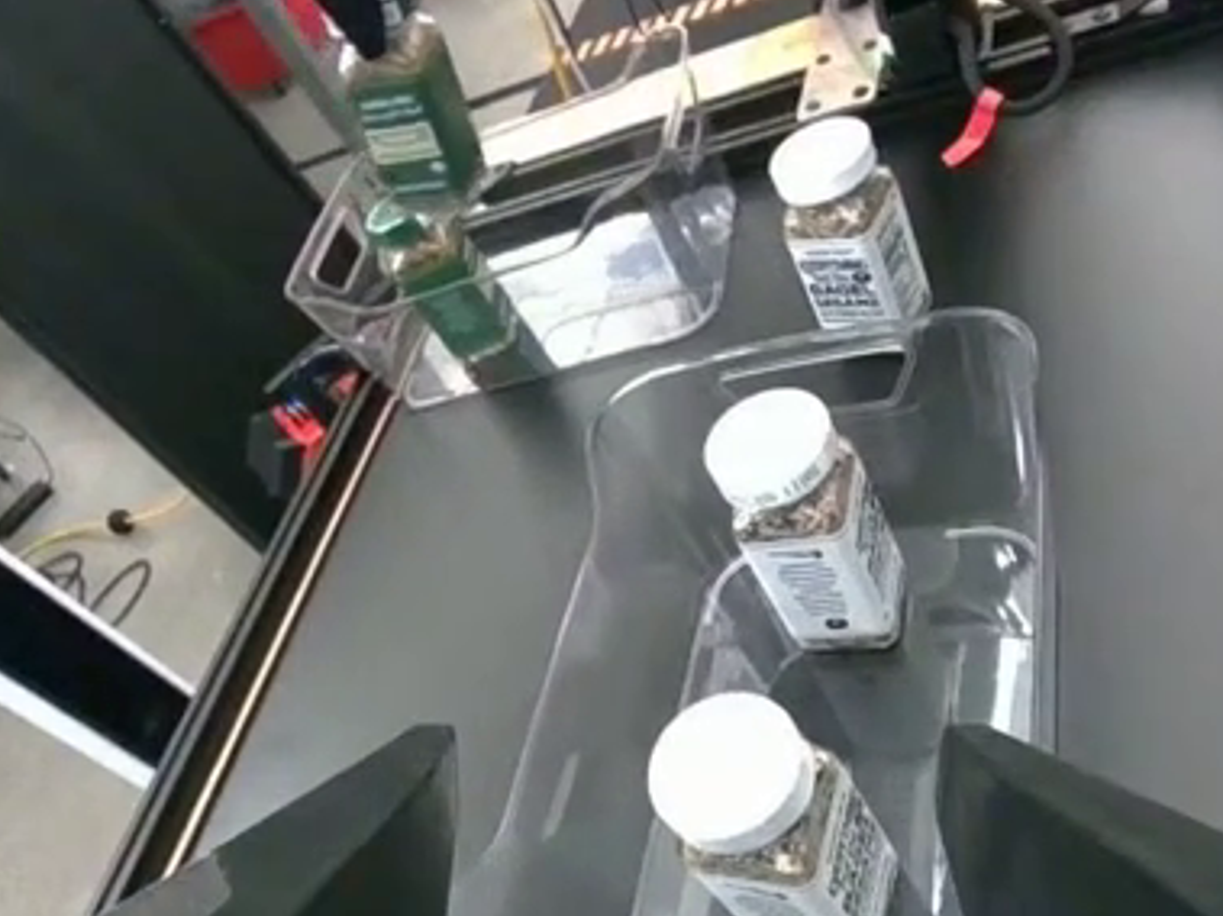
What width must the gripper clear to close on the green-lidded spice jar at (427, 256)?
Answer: 5.0 cm
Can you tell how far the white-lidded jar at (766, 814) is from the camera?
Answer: 27.8 cm
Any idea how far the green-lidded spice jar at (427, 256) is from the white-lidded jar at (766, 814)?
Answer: 44.2 cm
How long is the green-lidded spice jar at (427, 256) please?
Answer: 10.6 cm
